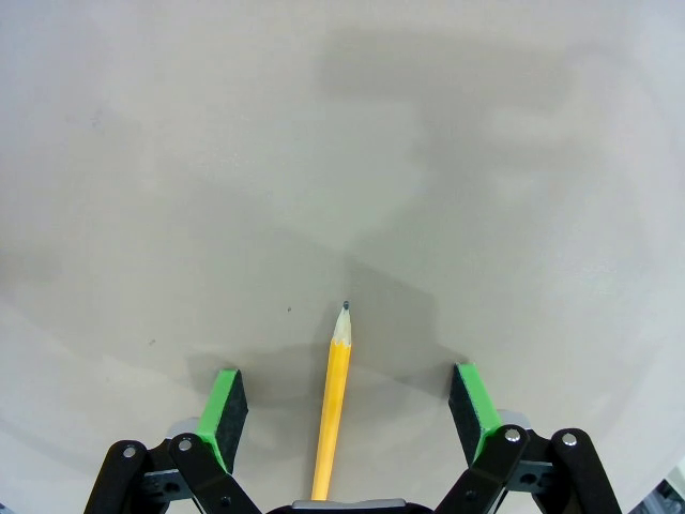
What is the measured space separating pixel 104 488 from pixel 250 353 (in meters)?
0.080

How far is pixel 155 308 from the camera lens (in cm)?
13.8

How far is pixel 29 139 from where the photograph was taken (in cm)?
11.1

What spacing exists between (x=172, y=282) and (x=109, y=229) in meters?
0.032

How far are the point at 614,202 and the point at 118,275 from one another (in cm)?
19.3

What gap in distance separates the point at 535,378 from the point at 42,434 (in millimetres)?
280

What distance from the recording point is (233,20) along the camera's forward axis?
0.328ft

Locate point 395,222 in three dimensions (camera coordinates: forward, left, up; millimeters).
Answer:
(126, -18, 14)

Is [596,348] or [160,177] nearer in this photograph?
[160,177]

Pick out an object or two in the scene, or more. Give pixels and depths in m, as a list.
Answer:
- orange-yellow pencil (333, 407): 0.149 m

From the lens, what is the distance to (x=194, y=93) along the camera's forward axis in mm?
109

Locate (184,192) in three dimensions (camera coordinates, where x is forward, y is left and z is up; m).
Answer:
(0.121, 0.052, 0.024)

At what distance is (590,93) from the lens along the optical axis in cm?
10.7

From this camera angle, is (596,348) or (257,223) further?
(596,348)

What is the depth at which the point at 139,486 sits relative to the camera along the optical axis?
0.081 meters

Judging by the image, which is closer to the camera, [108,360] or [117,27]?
[117,27]

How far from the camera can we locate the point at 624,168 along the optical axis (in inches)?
4.58

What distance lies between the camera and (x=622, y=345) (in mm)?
147
